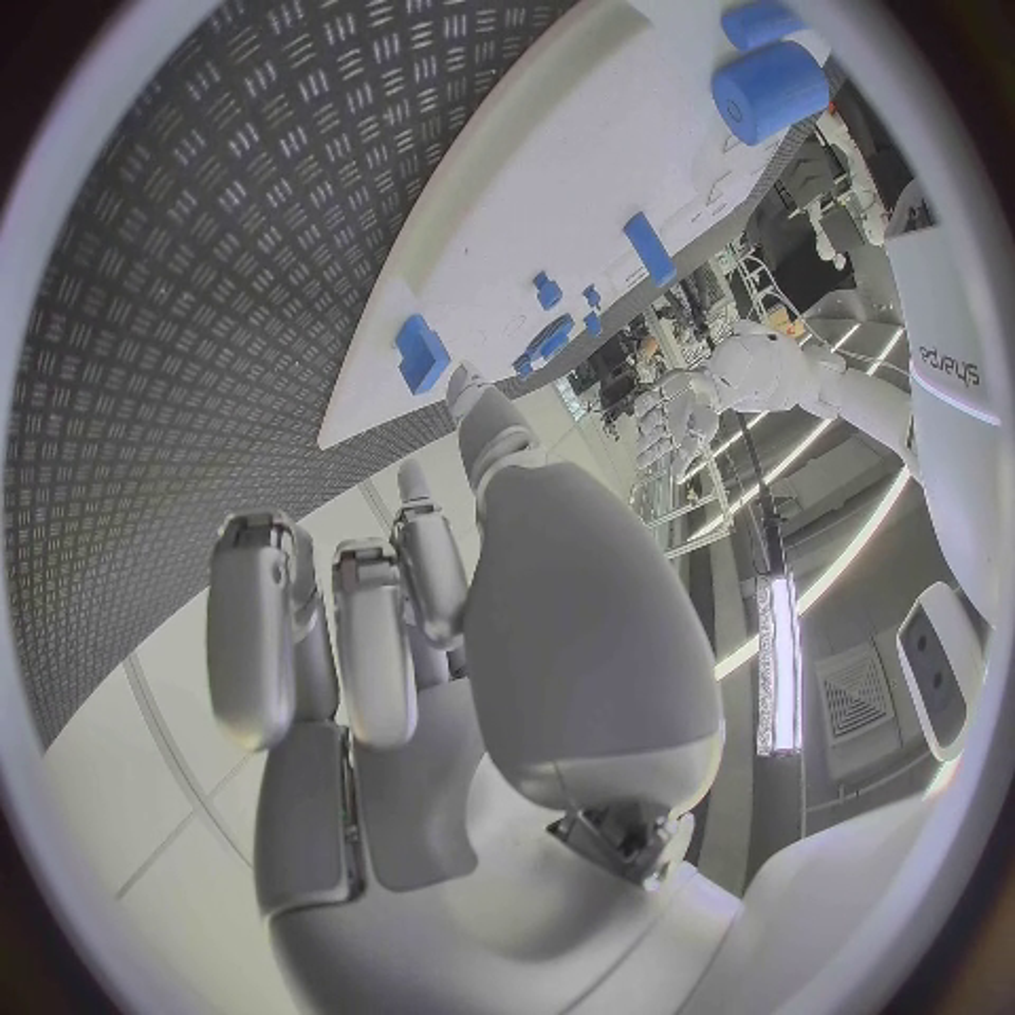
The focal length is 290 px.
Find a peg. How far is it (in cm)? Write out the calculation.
Position in the image: (423, 349)
Edges: (401, 326), (434, 381)
Apparent size = √((434 − 401)² + (381 − 326)²) = 64 px
Real size ≈ 2.7 cm
Distance = focal length × real size ÷ apparent size = 290 × 2.7 ÷ 64 = 12.2 cm
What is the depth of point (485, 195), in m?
0.073
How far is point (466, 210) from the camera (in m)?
0.076
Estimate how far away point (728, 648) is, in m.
2.068
